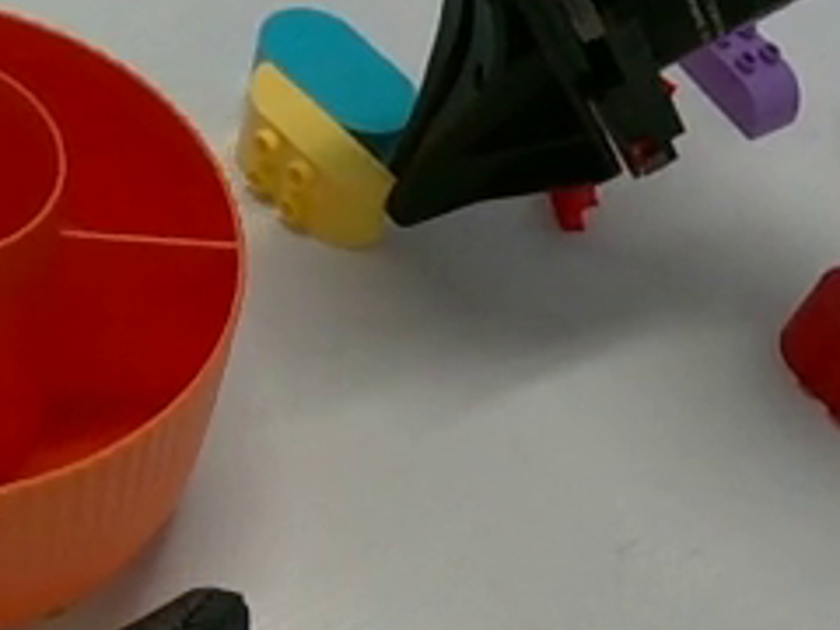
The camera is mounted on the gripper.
Where the yellow block at <309, 169> currently is, that's where the round orange ribbed dish at <113, 344> should go; what's the move in the camera's left/right, up/down and forward/back directions? (Unit: cm) Count left and down and forward as positive.
=> [-2.8, -6.7, 10.4]
Would the yellow block at <309, 169> be narrow enough for fingers opened to 7.3 centimetres? (yes/no)
=> yes
Using the yellow block at <309, 169> as the anchor, which vertical direction in the image is the teal rounded lego at <330, 64>? Answer up or down.
=> up
